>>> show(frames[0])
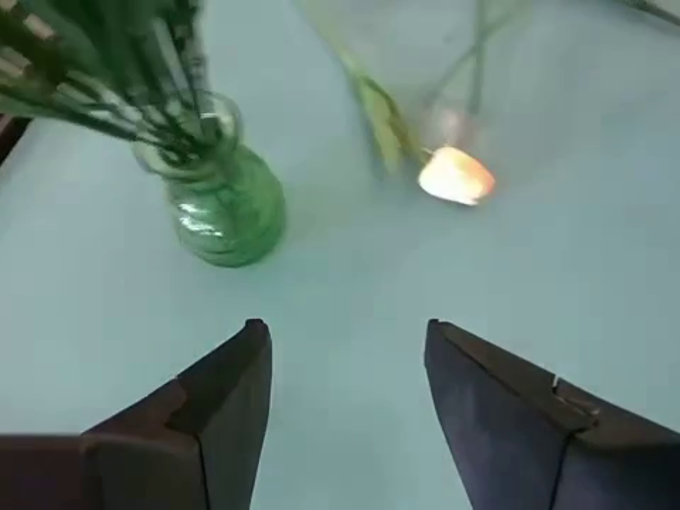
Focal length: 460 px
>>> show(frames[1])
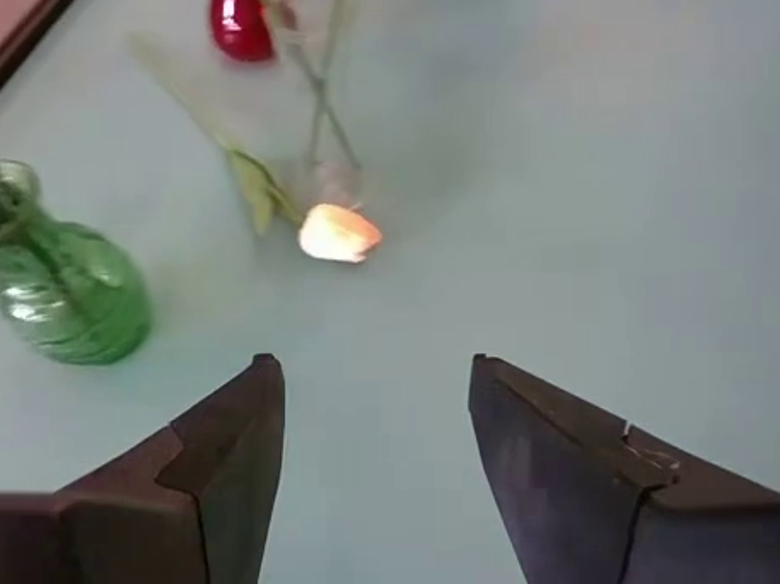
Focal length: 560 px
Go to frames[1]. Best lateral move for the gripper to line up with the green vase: left.
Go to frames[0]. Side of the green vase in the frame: left.
